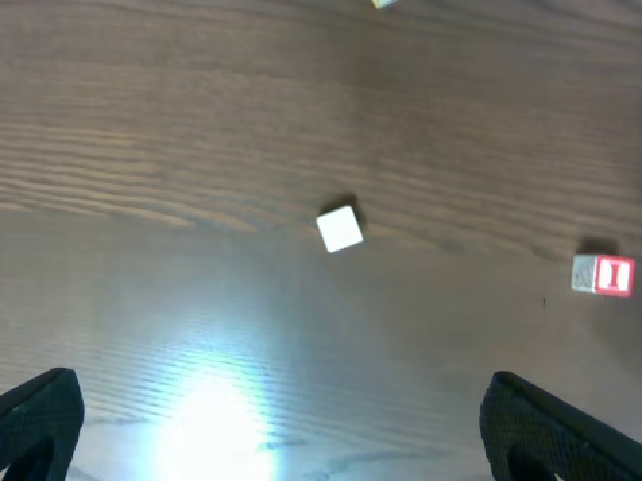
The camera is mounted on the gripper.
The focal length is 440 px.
Along the tool's pointing axis, how far past the tip is the block located at (602, 276)?
[a] 112 mm [b] 231 mm
b
Sideways distance, fingertips to the block located at (602, 276)?
[a] right by 263 mm [b] left by 263 mm
a
